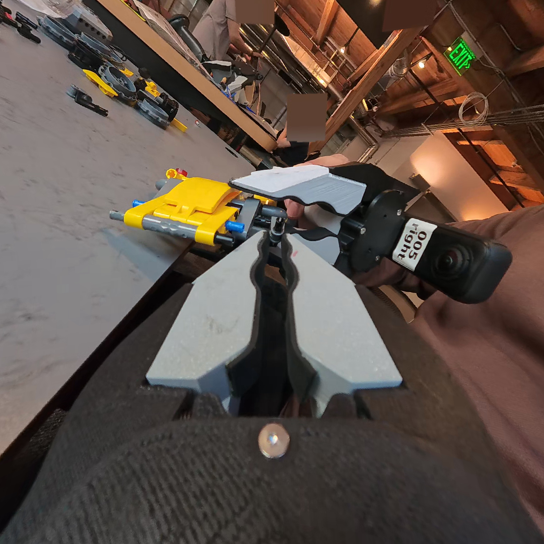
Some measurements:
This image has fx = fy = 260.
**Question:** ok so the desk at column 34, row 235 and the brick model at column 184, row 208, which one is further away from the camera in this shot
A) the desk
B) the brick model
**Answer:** B)

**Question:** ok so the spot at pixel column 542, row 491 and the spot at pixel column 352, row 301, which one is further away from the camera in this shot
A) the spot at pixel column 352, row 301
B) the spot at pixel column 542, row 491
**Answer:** B)

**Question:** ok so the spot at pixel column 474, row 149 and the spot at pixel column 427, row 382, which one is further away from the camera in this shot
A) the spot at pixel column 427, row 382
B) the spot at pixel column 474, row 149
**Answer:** B)

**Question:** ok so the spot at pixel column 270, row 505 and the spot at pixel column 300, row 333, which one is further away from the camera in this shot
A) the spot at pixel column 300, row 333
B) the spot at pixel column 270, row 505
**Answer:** A)

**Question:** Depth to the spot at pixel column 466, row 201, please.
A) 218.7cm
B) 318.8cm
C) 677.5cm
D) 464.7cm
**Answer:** D)

